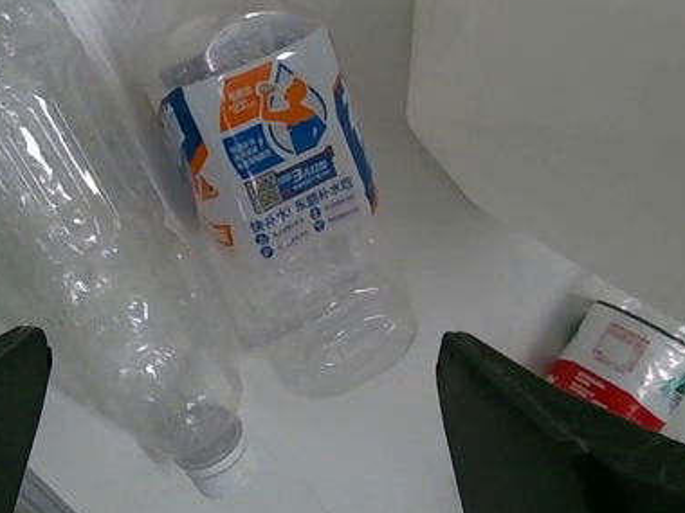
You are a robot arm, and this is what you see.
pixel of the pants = can't see any pants
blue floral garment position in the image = no blue floral garment in view
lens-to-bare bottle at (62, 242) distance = 22.5 cm
